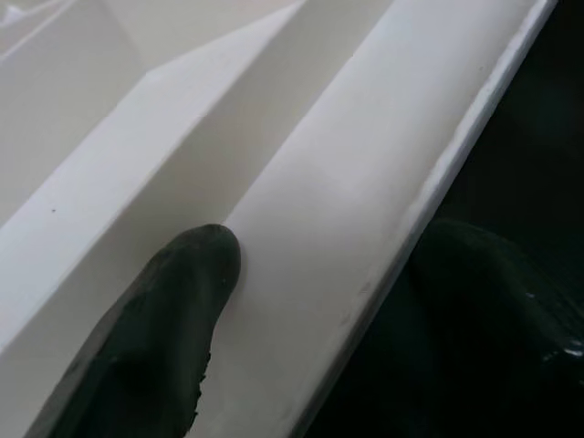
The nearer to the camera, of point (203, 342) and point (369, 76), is point (203, 342).
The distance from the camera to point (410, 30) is 14.2 centimeters.
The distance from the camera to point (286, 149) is 13.0 centimeters.
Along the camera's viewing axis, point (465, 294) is 7.3 centimeters out.
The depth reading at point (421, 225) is 9.0 centimeters.
